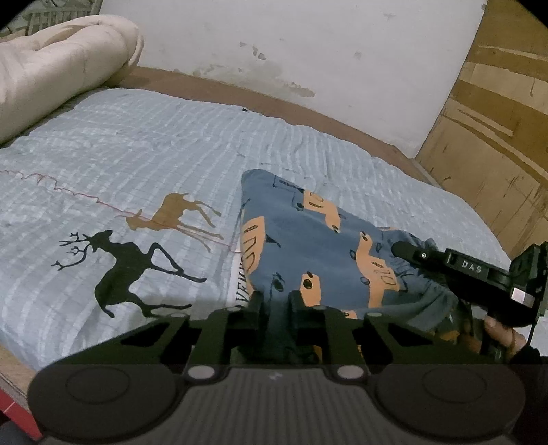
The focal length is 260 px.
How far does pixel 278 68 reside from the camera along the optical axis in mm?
1159

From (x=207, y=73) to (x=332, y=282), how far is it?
4.741 ft

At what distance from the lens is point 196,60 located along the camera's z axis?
3.706ft

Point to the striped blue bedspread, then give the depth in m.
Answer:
(136, 154), 0.283 m

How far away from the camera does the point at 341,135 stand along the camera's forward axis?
1.002m

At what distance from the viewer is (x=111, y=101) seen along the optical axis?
0.410 m

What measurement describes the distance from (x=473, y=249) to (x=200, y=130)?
2.023 feet

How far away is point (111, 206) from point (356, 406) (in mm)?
233

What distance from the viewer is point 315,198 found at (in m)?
0.265

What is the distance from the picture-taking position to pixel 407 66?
105.3 cm

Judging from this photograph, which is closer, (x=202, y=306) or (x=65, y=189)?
(x=202, y=306)

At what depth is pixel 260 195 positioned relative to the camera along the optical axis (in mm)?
236

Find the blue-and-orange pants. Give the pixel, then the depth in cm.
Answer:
(308, 239), 21.5 cm

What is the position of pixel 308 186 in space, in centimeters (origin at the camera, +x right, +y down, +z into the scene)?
(4.7, -7.4, 36.6)

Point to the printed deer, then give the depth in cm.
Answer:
(120,270), 14.8 cm

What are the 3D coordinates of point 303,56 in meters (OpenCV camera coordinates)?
(0.145, -0.963, 1.104)

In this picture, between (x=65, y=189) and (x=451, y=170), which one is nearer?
(x=65, y=189)

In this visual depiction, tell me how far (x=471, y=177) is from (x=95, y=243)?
1.295 m

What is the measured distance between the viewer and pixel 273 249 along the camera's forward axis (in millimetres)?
190
